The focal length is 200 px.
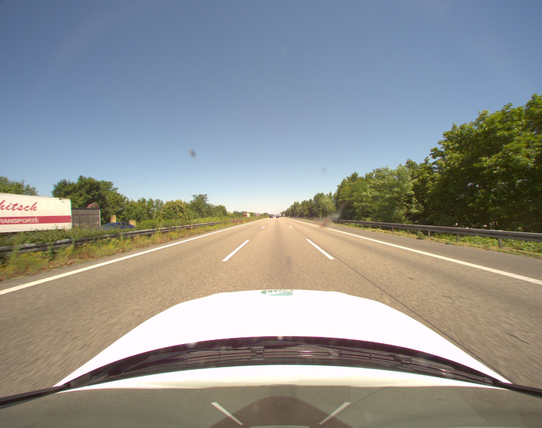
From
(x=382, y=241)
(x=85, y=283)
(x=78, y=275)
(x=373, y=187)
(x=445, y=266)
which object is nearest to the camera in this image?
(x=85, y=283)

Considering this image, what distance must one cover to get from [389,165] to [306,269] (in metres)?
22.6

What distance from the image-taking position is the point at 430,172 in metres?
20.9

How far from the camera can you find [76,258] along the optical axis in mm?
7460

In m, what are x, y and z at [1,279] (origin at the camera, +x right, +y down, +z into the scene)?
(-6.87, 1.64, 5.10)

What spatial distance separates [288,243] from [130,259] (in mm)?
7135

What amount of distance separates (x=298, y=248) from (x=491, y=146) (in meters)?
14.7

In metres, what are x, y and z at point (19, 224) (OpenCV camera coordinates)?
(-19.77, 0.90, 15.72)

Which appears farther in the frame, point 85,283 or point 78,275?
point 78,275

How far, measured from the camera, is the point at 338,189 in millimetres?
48676

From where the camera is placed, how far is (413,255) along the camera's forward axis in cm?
743

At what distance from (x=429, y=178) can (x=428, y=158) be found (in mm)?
6778

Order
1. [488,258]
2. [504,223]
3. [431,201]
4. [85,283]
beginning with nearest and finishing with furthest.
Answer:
[85,283], [488,258], [504,223], [431,201]

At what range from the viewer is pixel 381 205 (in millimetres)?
23606

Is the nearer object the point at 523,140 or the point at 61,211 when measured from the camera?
the point at 523,140

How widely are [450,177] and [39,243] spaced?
79.7 feet

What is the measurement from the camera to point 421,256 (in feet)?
24.0

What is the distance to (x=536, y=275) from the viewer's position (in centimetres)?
489

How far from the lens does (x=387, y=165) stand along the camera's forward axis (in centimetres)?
2328

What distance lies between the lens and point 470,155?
533 inches

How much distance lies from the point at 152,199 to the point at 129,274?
183ft

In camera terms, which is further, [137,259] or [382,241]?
[382,241]

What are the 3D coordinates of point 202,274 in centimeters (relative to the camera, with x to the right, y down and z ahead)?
(-192, 162, 537)
